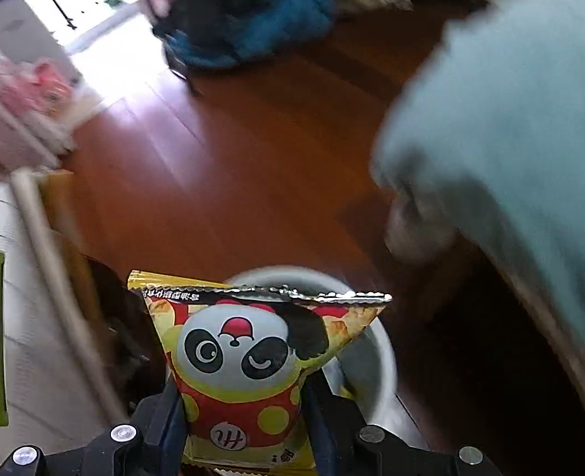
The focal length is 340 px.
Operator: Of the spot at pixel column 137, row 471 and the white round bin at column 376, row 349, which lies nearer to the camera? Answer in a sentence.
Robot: Of the spot at pixel column 137, row 471 and the white round bin at column 376, row 349, nearest the camera position is the spot at pixel column 137, row 471.
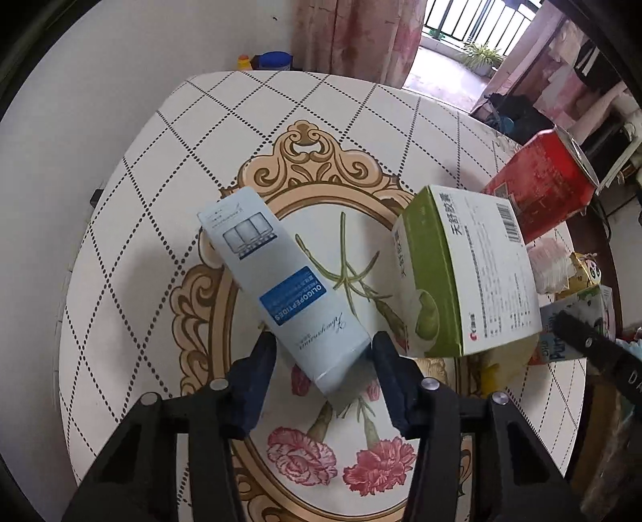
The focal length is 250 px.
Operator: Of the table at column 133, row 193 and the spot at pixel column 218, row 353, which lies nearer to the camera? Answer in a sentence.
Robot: Of the table at column 133, row 193 and the spot at pixel column 218, row 353, nearest the camera position is the spot at pixel column 218, row 353.
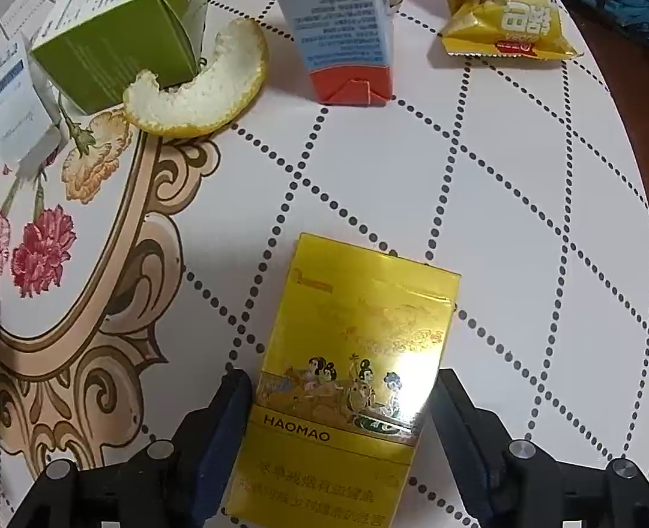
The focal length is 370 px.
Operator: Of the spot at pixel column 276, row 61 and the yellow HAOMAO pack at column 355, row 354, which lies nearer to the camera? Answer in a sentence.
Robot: Of the spot at pixel column 276, row 61 and the yellow HAOMAO pack at column 355, row 354, nearest the camera position is the yellow HAOMAO pack at column 355, row 354.
